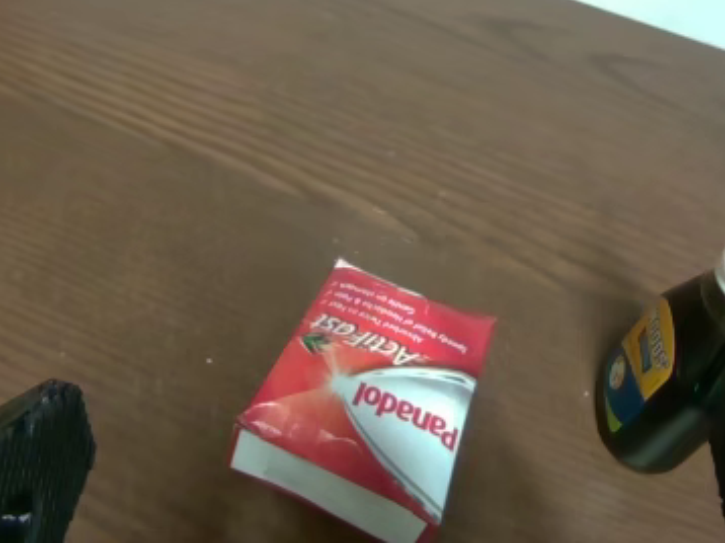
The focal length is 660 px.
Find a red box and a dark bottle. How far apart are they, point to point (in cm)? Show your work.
Red box: at (351, 422), depth ~ 21.7 cm
Dark bottle: at (701, 339), depth ~ 22.3 cm
Difference in the image plane ~ 12.2 cm
Depth difference = 22.3 - 21.7 = 0.6 cm
Total distance = sqrt(difference in the image plane**2 + depth difference**2) = sqrt(12.2**2 + 0.6**2) = 12.2 cm
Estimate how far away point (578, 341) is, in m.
0.305
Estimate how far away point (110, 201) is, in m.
0.307
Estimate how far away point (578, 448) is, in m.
0.265
